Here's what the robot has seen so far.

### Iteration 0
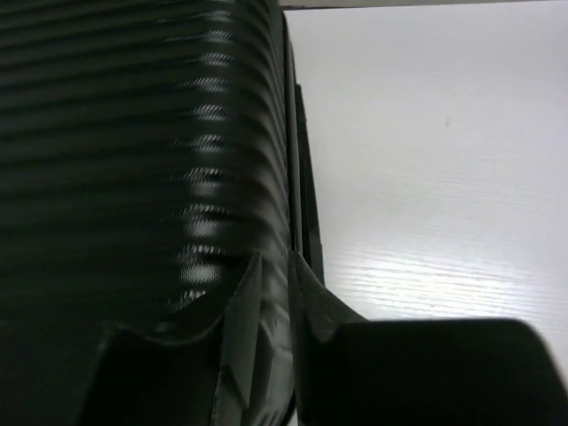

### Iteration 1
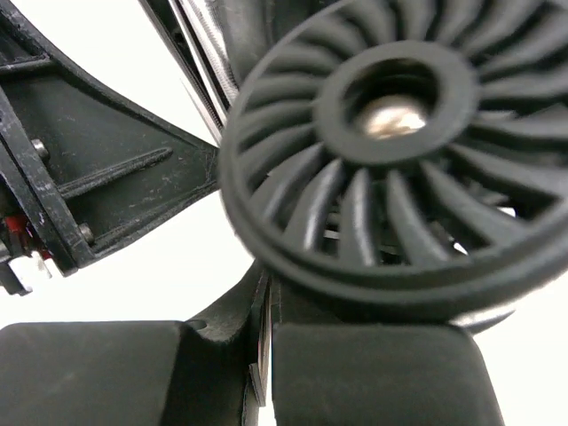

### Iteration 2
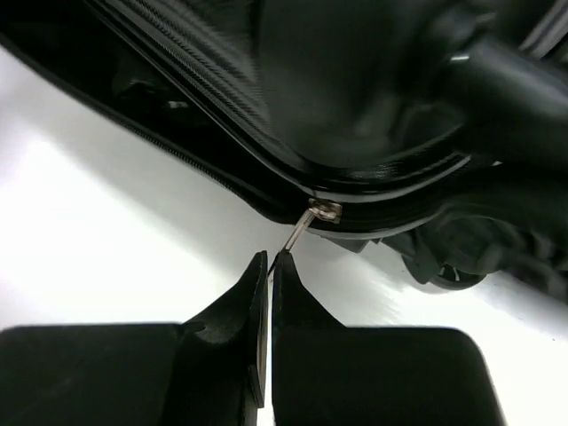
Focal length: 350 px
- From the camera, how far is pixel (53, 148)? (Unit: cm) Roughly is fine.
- Looks like 30 centimetres.
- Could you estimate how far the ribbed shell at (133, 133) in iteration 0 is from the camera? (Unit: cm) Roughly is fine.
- Somewhere near 19 centimetres.
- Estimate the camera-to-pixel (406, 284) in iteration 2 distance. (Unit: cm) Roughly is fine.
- Close to 24 centimetres.
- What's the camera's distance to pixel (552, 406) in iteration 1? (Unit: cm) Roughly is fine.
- 19 centimetres, roughly.
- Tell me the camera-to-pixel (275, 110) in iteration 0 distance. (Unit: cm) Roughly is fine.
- Depth: 22 centimetres.
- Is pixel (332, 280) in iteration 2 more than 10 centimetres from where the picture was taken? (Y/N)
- Y
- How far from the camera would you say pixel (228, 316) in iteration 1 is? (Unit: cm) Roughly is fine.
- The depth is 8 centimetres.
